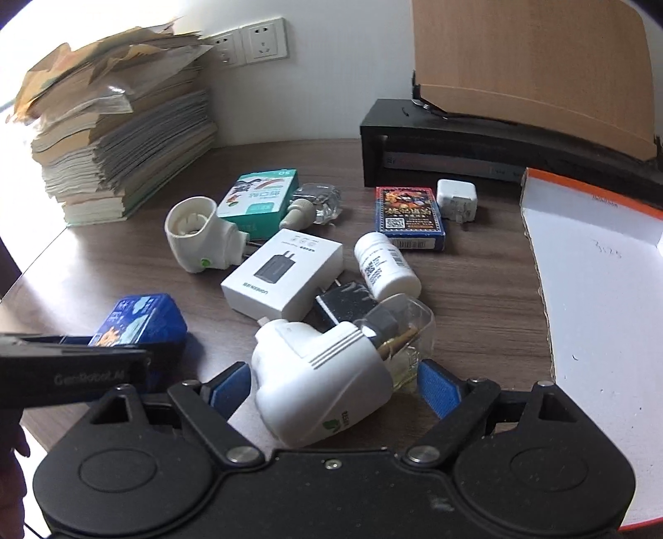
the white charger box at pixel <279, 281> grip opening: 3.2 inches
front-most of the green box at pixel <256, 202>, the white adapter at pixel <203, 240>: The white adapter
